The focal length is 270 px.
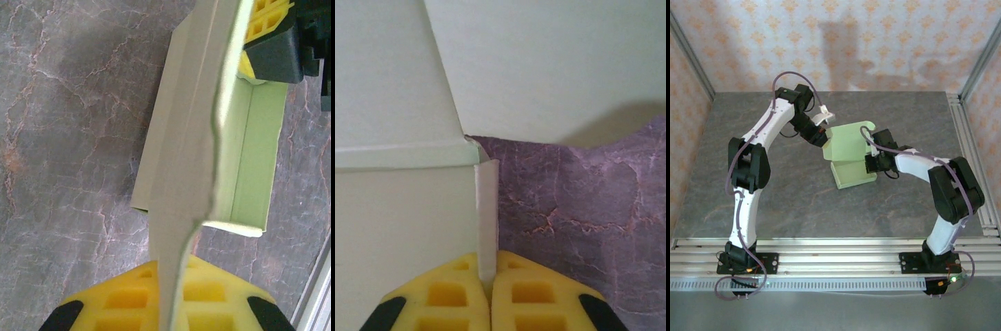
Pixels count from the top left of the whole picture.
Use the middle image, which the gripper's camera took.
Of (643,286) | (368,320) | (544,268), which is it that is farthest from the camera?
(643,286)

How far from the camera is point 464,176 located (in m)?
0.114

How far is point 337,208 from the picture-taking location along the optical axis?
0.121 m

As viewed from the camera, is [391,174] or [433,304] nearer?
[433,304]

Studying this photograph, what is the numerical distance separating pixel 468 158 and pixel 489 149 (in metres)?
0.010

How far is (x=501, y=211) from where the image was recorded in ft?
0.370

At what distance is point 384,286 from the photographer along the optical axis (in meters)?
0.117

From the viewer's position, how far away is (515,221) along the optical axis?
0.112 meters

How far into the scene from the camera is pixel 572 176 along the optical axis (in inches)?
4.32

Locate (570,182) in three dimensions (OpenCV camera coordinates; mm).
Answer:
(28, 7, 110)

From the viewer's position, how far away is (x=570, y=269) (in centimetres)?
10.9

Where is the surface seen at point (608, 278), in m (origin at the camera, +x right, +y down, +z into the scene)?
(0.042, 0.044, 0.107)

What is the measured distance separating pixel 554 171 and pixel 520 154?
0.050 ft

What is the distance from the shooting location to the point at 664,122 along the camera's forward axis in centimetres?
10.6

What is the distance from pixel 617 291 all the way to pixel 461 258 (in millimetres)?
65

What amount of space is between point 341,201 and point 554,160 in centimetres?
9.8

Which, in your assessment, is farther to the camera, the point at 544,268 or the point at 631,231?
the point at 631,231
